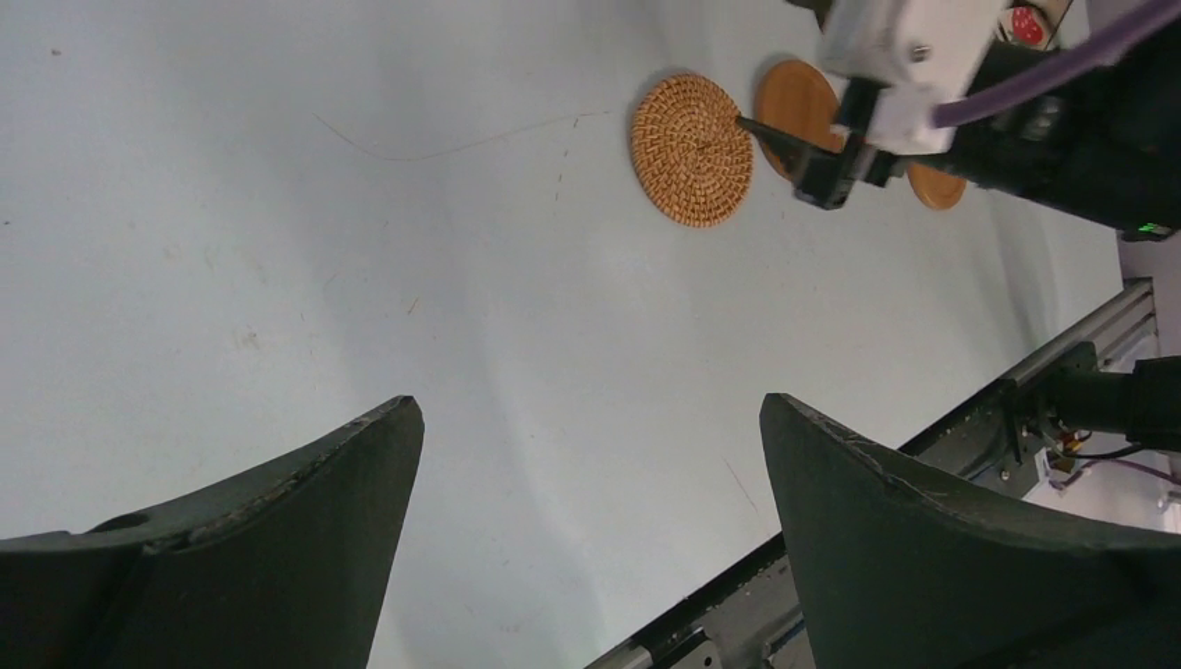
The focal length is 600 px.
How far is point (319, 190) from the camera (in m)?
0.279
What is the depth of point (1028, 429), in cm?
60.5
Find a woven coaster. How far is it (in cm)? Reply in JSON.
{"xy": [691, 145], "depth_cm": 38.7}
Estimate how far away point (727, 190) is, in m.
0.404
